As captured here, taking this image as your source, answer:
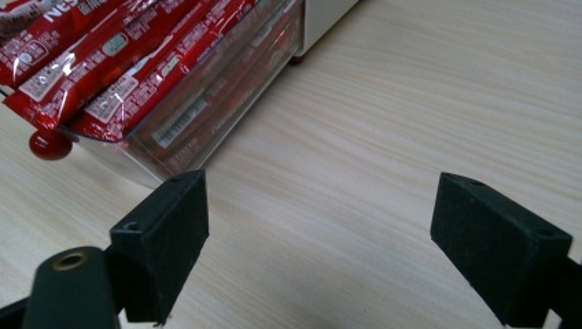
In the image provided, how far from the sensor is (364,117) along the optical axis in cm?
20.8

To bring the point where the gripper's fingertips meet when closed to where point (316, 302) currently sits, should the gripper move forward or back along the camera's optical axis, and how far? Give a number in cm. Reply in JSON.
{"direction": "forward", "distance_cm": 3.1}

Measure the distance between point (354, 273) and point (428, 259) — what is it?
4.0 cm

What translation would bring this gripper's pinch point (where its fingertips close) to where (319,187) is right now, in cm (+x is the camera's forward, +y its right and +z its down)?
(6.5, 0.8, 0.7)

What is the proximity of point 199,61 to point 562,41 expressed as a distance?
0.306 m

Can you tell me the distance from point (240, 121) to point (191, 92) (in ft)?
0.214

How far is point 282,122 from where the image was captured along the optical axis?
8.07 inches

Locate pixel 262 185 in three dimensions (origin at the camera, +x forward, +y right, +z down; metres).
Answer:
(0.178, -0.016, 0.013)

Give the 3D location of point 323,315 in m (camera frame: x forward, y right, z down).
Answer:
(0.140, 0.015, 0.072)

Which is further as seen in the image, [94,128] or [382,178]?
[382,178]

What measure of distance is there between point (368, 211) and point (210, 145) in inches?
3.88

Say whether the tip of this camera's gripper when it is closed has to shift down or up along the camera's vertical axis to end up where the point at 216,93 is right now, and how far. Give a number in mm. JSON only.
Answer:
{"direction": "up", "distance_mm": 44}

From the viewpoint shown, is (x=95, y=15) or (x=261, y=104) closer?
(x=95, y=15)

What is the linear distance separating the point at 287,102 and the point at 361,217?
0.099 meters

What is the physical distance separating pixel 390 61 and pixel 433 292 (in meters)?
0.176

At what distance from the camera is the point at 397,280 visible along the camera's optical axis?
0.488 ft

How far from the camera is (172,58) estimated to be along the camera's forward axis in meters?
0.145

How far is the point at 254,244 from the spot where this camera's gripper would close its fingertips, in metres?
0.065

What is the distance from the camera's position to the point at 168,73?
135 mm

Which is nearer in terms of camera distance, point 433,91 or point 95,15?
point 95,15

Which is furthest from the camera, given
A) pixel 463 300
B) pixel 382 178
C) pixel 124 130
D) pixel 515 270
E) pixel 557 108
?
pixel 557 108

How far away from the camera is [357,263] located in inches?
6.03

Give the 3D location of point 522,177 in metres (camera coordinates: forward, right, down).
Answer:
(0.182, 0.142, 0.008)

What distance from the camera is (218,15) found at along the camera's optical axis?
154mm

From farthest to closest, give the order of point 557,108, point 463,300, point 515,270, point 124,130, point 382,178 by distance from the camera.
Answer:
point 557,108
point 382,178
point 463,300
point 124,130
point 515,270

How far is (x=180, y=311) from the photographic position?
0.141 meters

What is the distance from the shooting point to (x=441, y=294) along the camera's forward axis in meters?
0.145
